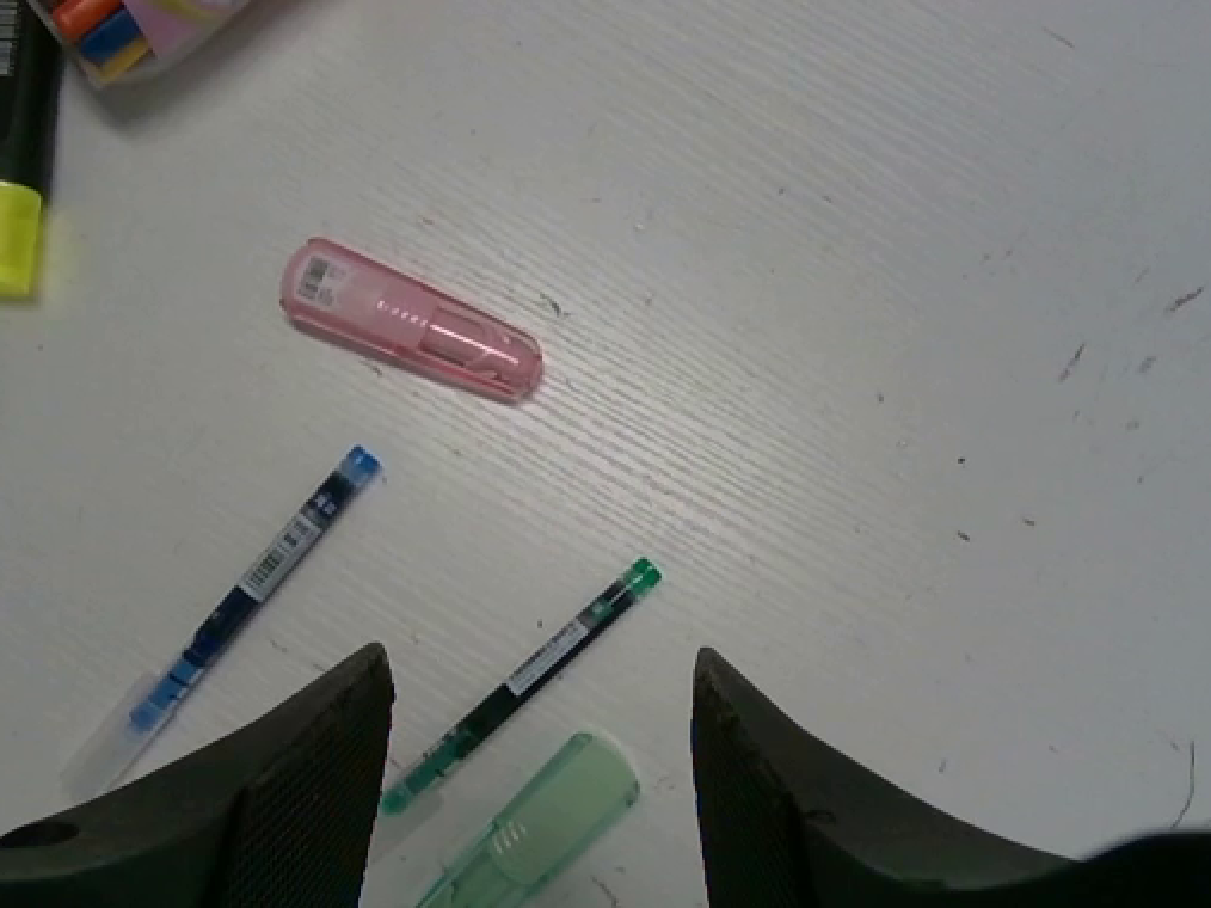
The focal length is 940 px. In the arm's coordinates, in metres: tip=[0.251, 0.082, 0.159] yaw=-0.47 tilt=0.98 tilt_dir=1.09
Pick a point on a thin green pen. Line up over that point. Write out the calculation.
Thin green pen: pixel (524, 682)
Going straight down, the gripper lands at: (553, 660)
Gap right in the image ≈ -0.009 m
Gap up in the image ≈ -0.007 m
Image right, in the arm's axes = (cos(yaw), sin(yaw)) = (cos(-0.47), sin(-0.47)) = (0.892, -0.453)
Image up, in the arm's axes = (-sin(yaw), cos(yaw)) = (0.453, 0.892)
Move = gap right * image right + gap up * image up = -0.009 * (0.892, -0.453) + (-0.007) * (0.453, 0.892) = (-0.011, -0.002) m
Target = tip + move = (0.251, 0.082) + (-0.011, -0.002) = (0.240, 0.080) m
Length of the move = sqrt((-0.011)^2 + (-0.002)^2) = 0.011 m
Lined up to begin with (within 0.02 m)? 0.011 < 0.02, so yes
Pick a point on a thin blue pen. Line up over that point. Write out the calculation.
Thin blue pen: pixel (244, 603)
Going straight down, the gripper lands at: (553, 660)
Gap right in the image ≈ -0.096 m
Gap up in the image ≈ 0.016 m
Image right, in the arm's axes = (cos(yaw), sin(yaw)) = (cos(-0.47), sin(-0.47)) = (0.892, -0.453)
Image up, in the arm's axes = (-sin(yaw), cos(yaw)) = (0.453, 0.892)
Move = gap right * image right + gap up * image up = -0.096 * (0.892, -0.453) + 0.016 * (0.453, 0.892) = (-0.078, 0.058) m
Target = tip + move = (0.251, 0.082) + (-0.078, 0.058) = (0.173, 0.140) m
Length of the move = sqrt((-0.078)^2 + 0.058^2) = 0.097 m
Lined up to begin with (within 0.02 m)? 0.097 >= 0.02, so no
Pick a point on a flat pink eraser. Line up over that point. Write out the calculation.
Flat pink eraser: pixel (412, 323)
Going straight down, the gripper lands at: (553, 660)
Gap right in the image ≈ -0.045 m
Gap up in the image ≈ 0.104 m
Image right, in the arm's axes = (cos(yaw), sin(yaw)) = (cos(-0.47), sin(-0.47)) = (0.892, -0.453)
Image up, in the arm's axes = (-sin(yaw), cos(yaw)) = (0.453, 0.892)
Move = gap right * image right + gap up * image up = -0.045 * (0.892, -0.453) + 0.104 * (0.453, 0.892) = (0.007, 0.113) m
Target = tip + move = (0.251, 0.082) + (0.007, 0.113) = (0.258, 0.195) m
Length of the move = sqrt(0.007^2 + 0.113^2) = 0.113 m
Lined up to begin with (within 0.02 m)? 0.113 >= 0.02, so no
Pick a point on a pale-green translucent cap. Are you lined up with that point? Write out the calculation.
Pale-green translucent cap: pixel (524, 844)
Going straight down, the gripper lands at: (553, 660)
Gap right in the image ≈ -0.009 m
Gap up in the image ≈ -0.056 m
Image right, in the arm's axes = (cos(yaw), sin(yaw)) = (cos(-0.47), sin(-0.47)) = (0.892, -0.453)
Image up, in the arm's axes = (-sin(yaw), cos(yaw)) = (0.453, 0.892)
Move = gap right * image right + gap up * image up = -0.009 * (0.892, -0.453) + (-0.056) * (0.453, 0.892) = (-0.033, -0.046) m
Target = tip + move = (0.251, 0.082) + (-0.033, -0.046) = (0.218, 0.036) m
Length of the move = sqrt((-0.033)^2 + (-0.046)^2) = 0.057 m
Lined up (within 0.02 m)? 0.057 >= 0.02, so no
